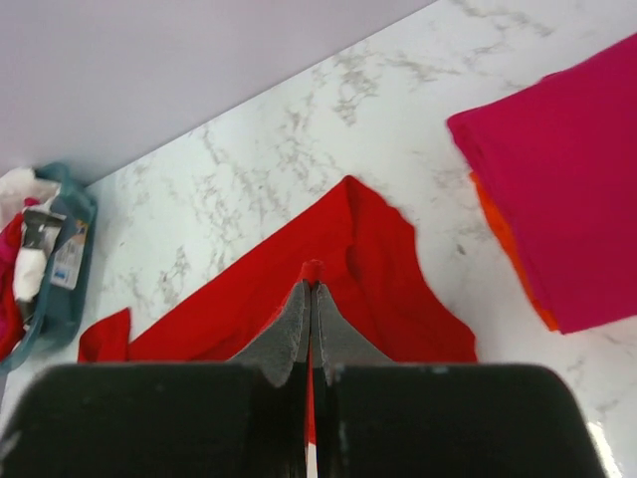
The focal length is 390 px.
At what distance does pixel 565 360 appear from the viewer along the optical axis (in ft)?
1.05

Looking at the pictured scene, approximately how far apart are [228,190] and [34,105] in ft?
1.09

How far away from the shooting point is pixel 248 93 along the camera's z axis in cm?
62.3

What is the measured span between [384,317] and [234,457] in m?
0.38

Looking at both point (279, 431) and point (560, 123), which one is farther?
point (560, 123)

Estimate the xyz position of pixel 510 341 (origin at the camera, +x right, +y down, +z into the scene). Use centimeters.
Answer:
(17.3, 9.0, 34.5)

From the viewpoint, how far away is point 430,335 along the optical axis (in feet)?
1.23

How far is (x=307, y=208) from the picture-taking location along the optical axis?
0.50 metres

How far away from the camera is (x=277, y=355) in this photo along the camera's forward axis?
8.2cm

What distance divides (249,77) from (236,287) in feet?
1.06

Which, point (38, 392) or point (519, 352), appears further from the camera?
point (519, 352)

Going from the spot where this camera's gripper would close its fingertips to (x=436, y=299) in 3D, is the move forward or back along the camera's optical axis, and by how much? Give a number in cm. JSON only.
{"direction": "forward", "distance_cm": 23.7}

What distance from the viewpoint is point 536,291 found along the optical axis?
30.7 cm

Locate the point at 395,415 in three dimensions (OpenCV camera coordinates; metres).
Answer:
(0.006, 0.014, 0.031)

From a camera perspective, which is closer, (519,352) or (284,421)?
(284,421)

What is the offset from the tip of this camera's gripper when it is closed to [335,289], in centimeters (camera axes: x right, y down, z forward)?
(2.3, 3.4, 28.2)

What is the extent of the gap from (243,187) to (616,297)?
1.487 feet

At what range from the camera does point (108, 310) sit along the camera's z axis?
63.0 cm

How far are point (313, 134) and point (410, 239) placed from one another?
0.22m

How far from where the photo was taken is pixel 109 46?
20.47 inches

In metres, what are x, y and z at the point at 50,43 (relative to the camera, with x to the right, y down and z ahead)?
(-0.351, -0.259, 0.506)

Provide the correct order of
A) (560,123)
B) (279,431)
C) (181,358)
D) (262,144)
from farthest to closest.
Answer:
(262,144) → (181,358) → (560,123) → (279,431)

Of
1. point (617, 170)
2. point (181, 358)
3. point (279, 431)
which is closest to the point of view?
point (279, 431)

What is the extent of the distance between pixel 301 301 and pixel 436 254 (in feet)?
1.01

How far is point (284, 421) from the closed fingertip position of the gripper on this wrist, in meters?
0.10

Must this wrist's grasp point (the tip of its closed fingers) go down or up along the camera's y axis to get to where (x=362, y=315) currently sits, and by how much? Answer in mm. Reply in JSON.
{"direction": "down", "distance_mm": 59}

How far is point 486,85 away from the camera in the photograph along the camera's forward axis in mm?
437
